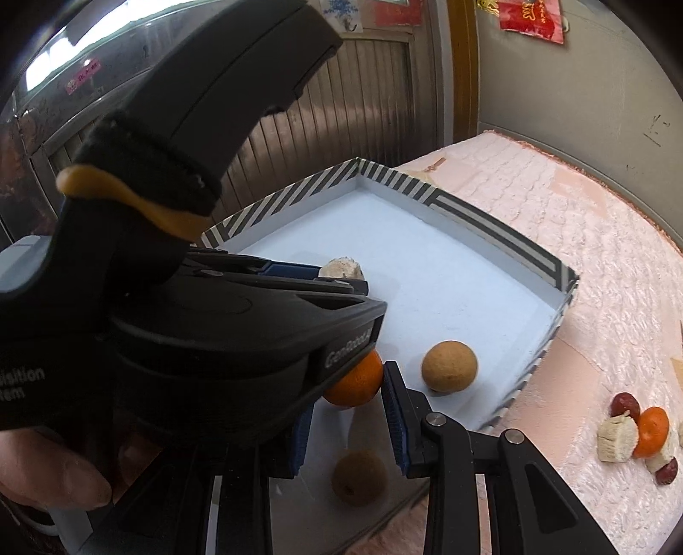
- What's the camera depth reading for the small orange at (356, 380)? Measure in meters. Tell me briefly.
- The small orange at (356, 380) sits about 0.106 metres away.
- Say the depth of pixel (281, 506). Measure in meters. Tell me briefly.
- About 0.097 metres.
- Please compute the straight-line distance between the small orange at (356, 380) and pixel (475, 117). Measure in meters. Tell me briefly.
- Approximately 0.728 metres.
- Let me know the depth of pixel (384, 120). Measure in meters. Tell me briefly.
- The depth is 0.406 metres.
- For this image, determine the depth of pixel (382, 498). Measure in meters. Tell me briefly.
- Somewhere near 0.096 metres.
